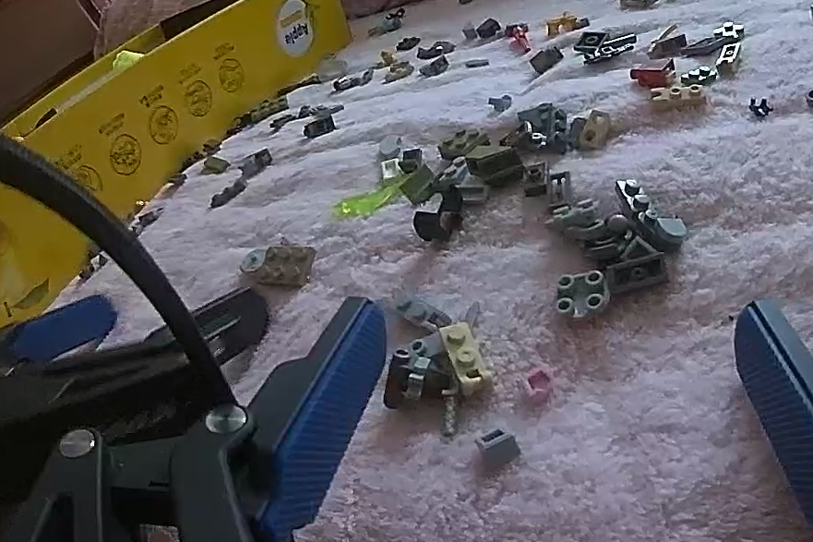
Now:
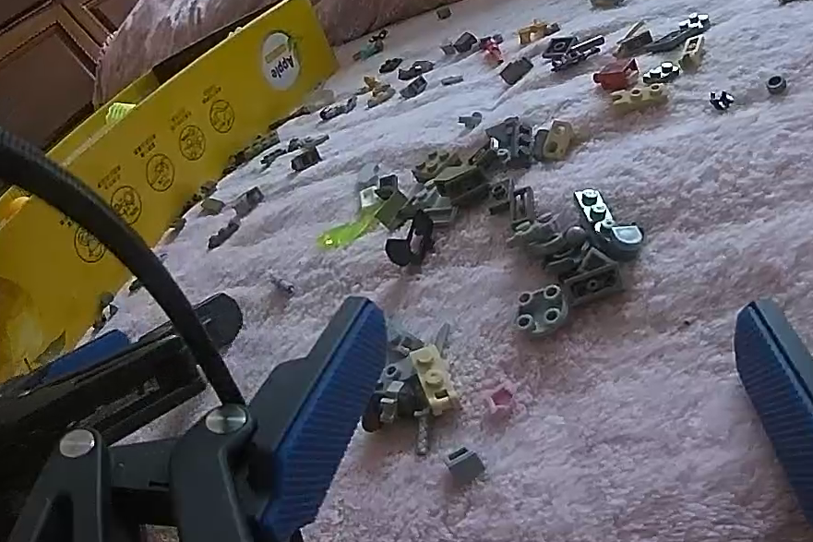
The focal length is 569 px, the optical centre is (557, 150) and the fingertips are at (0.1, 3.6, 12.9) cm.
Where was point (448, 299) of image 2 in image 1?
[479, 278]
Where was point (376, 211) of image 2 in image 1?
[400, 184]
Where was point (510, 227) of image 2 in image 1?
[546, 210]
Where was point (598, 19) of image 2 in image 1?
[629, 19]
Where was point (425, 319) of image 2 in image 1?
[453, 295]
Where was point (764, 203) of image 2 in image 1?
[807, 208]
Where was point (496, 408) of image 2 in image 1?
[532, 391]
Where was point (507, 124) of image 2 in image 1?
[541, 109]
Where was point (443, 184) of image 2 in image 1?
[475, 161]
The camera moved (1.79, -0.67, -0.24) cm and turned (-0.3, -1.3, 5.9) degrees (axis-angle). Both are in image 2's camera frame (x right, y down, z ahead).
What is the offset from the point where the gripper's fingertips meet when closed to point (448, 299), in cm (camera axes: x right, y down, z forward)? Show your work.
Same point in image 1: (479, 278)
Lens distortion: small
Without the rotation = (479, 278) rotated by (0.3, 1.3, -5.9) degrees = (506, 281)
Parallax in x = 506 − 448 = 58 px
Pixels from centre = 506 − 557 = -51 px
Depth = (focal length × move right − pixels from centre × move ahead) / parallax = (569 × 1.79 − (-51) × (-0.24)) / 58 = (1018.51 − 12.24) / 58 = 1006.27 / 58 = 17.3 cm
Right of the camera ≈ -3.5 cm
Down from the camera ≈ 4.7 cm
Offset = (right, down, depth) − fingertips = (-3.5, 4.7, 17.3) − (0.1, 3.6, 12.9) = (-3.6, 1.1, 4.4) cm
Between the fingers? no
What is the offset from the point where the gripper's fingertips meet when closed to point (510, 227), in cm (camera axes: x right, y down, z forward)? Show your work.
Same point in image 1: (546, 210)
Lens distortion: small
Without the rotation = (546, 210) rotated by (0.3, 1.3, -5.9) degrees = (565, 207)
Parallax in x = 565 − 510 = 55 px
Pixels from centre = 565 − 557 = 8 px
Depth = (focal length × move right − pixels from centre × move ahead) / parallax = (569 × 1.79 − 8 × (-0.24)) / 55 = (1018.51 − (-1.92)) / 55 = 1020.43 / 55 = 18.6 cm
Right of the camera = (x − centre x) × depth / focal length = (510 − 557) × 18.6 / 569 = -1.5 cm
Down from the camera = (y − centre y) × depth / focal length = (227 − 150) × 18.6 / 569 = 2.5 cm
Offset = (right, down, depth) − fingertips = (-1.5, 2.5, 18.6) − (0.1, 3.6, 12.9) = (-1.6, -1.1, 5.7) cm
Between the fingers? no
